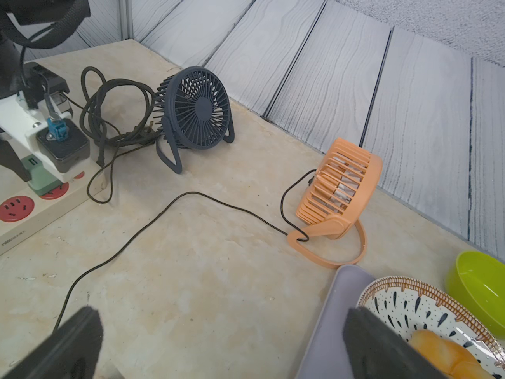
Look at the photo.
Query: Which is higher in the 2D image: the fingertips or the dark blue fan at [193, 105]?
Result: The dark blue fan at [193, 105]
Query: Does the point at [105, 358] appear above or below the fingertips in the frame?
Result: Below
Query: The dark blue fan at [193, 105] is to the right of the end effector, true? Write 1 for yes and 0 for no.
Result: 0
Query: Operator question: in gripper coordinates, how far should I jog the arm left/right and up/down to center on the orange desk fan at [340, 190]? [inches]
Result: Right by 5.6 in and down by 3.5 in
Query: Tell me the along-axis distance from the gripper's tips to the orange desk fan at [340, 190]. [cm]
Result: Roughly 21.6 cm
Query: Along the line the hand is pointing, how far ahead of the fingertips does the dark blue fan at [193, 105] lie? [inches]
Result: Roughly 13.5 in
